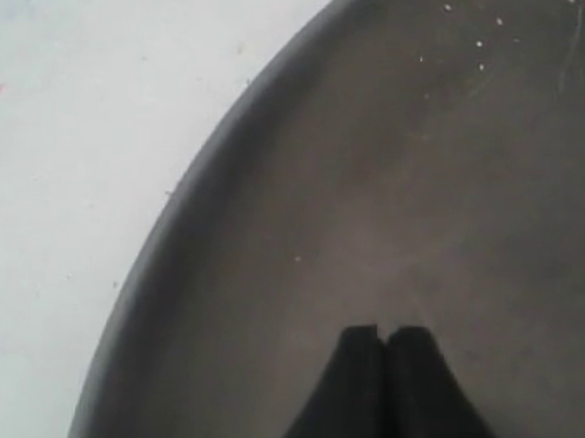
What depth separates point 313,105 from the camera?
164mm

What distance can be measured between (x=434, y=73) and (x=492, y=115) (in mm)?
15

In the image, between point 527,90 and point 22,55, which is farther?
point 22,55

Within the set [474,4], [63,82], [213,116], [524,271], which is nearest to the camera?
[524,271]

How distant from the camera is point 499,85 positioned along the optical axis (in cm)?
16.2

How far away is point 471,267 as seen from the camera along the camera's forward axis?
0.149m

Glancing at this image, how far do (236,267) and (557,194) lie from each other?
6.2 centimetres

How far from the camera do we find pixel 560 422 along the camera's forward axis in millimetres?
132

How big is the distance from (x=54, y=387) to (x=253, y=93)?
71 mm

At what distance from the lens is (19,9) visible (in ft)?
0.746

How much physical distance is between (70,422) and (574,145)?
0.363 ft

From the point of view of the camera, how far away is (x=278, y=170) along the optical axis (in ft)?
0.529

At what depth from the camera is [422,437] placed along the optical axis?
0.281 feet

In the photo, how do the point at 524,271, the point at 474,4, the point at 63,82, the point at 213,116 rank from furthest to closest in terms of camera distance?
the point at 63,82, the point at 213,116, the point at 474,4, the point at 524,271

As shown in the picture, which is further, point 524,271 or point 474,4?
point 474,4

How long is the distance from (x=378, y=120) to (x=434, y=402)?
0.270ft

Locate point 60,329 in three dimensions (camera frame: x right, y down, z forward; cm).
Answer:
(-4.7, 2.3, 17.8)

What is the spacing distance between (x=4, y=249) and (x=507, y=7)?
123 mm

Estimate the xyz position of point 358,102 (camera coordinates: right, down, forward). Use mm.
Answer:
(13, -24, 165)

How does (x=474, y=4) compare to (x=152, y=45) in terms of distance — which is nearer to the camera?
(x=474, y=4)

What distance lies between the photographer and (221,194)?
0.159m

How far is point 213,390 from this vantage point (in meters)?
0.149

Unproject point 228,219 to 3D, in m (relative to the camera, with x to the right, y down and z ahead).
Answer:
(-0.012, 0.000, 0.158)
